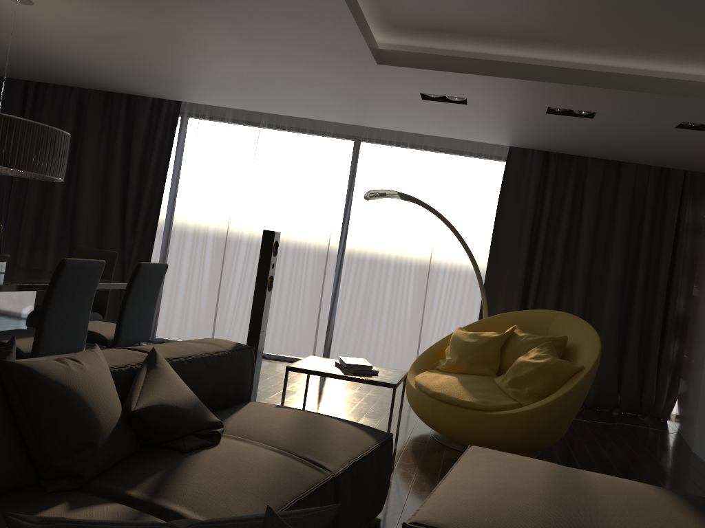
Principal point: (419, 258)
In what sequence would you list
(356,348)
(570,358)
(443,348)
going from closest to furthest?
(570,358), (443,348), (356,348)

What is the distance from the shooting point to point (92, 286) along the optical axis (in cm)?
346

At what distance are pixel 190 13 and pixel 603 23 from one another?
243 cm

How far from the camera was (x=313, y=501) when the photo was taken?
6.63 feet

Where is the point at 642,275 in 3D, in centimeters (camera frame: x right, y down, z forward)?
(221, 17, 601)

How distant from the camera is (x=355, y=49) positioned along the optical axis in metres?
3.86

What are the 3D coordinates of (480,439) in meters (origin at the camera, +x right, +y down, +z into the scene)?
(0.39, 1.15, 3.82)

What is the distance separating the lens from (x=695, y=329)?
5644 mm

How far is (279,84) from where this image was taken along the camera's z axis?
492 centimetres

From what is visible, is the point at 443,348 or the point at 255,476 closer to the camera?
the point at 255,476

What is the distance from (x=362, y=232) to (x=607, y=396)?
3.05 m

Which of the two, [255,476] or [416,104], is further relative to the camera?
[416,104]

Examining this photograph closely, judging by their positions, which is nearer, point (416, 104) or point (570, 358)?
point (570, 358)

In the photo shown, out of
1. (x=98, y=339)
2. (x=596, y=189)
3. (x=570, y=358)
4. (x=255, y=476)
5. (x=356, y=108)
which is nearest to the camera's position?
(x=255, y=476)

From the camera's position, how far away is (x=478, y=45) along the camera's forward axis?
3.98 meters

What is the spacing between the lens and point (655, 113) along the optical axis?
429cm

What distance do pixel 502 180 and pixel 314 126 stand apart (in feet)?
6.94

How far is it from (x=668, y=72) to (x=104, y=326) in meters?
4.11

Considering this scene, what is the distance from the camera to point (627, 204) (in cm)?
601

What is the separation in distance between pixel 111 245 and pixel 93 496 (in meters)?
5.27

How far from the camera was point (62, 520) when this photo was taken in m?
0.90

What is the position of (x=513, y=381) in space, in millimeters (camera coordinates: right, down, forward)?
(625, 820, 4026)

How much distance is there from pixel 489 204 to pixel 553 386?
2879mm
